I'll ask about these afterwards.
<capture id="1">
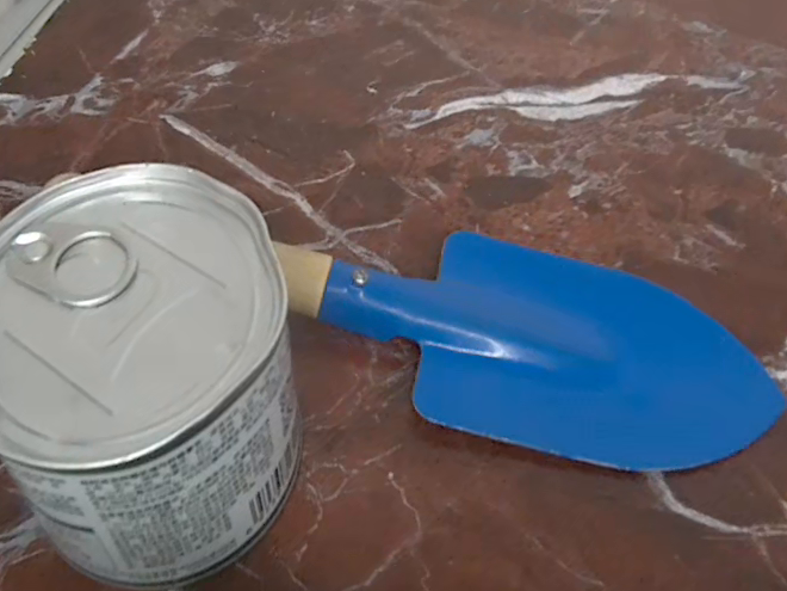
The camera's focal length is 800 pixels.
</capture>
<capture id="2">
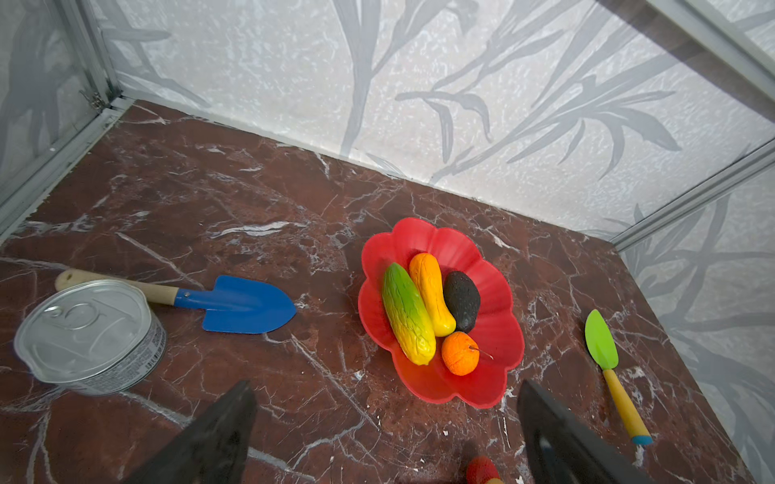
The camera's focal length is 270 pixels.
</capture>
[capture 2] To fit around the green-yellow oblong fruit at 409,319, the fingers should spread 0.048 meters.
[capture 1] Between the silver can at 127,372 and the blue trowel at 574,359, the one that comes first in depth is the silver can.
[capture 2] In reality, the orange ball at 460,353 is 0.048 meters wide.
